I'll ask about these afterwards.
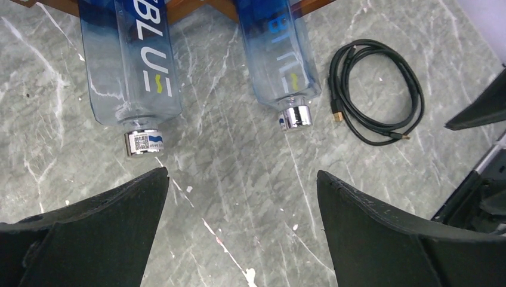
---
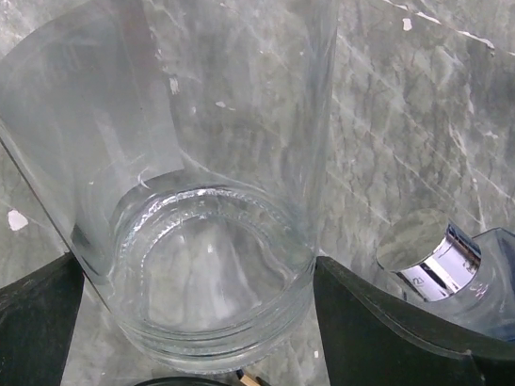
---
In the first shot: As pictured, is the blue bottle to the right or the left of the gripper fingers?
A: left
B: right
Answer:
A
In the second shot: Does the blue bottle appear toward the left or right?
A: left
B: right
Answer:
B
